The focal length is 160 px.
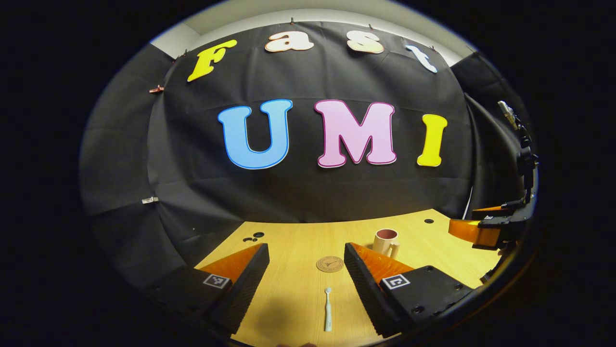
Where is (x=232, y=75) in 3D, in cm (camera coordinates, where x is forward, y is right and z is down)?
(53.7, -37.1, -57.1)

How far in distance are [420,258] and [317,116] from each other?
75.1 centimetres

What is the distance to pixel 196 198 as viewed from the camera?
64.5 cm

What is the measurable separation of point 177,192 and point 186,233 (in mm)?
257

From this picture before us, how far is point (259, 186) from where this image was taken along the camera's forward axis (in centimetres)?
68.9

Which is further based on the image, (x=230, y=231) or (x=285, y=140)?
(x=230, y=231)

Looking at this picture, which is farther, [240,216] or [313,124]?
[240,216]

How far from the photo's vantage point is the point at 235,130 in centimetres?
60.0

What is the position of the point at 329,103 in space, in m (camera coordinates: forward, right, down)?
(0.584, 0.095, -0.356)

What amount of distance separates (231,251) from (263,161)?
1.463ft

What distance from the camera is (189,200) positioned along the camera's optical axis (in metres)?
0.620

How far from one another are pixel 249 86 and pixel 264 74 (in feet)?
0.313

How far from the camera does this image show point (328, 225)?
69.4cm

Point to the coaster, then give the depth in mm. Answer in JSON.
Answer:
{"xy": [329, 263], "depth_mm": 420}

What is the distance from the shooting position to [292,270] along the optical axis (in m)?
0.399

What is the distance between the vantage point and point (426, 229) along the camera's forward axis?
0.534m

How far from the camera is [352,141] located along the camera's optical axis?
0.623m

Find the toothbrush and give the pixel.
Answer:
(327, 309)
